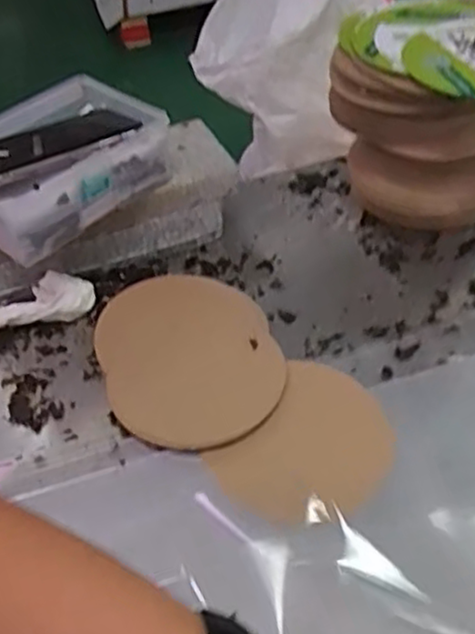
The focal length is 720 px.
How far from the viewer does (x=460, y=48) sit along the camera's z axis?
2.140ft

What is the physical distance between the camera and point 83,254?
2.192 ft

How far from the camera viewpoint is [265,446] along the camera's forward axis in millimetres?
549

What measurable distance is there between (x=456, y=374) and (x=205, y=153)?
310 mm

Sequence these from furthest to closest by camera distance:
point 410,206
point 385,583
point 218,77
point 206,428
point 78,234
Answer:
1. point 218,77
2. point 410,206
3. point 78,234
4. point 206,428
5. point 385,583

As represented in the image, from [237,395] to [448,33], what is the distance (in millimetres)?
381

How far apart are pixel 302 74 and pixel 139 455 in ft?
3.123

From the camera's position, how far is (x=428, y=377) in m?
0.595

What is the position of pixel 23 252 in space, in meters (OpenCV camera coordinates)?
(-0.178, -0.054, 0.588)

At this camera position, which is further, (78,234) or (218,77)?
(218,77)

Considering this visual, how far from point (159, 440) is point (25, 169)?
244 millimetres

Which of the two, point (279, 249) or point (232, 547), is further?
point (279, 249)

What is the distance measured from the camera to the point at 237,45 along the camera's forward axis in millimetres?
1504

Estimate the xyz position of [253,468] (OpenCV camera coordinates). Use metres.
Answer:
(0.012, 0.114, 0.542)

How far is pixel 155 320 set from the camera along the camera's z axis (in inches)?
25.42

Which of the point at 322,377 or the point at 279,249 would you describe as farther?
the point at 279,249

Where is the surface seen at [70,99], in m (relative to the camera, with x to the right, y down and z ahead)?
(-0.160, -0.208, 0.686)

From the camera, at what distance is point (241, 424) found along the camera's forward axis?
1.819 ft

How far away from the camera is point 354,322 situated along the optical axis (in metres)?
0.647

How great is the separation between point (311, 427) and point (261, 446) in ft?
0.132

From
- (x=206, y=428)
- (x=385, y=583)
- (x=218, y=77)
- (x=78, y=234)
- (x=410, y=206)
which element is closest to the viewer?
(x=385, y=583)

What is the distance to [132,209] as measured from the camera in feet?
2.166

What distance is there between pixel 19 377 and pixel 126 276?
0.150m
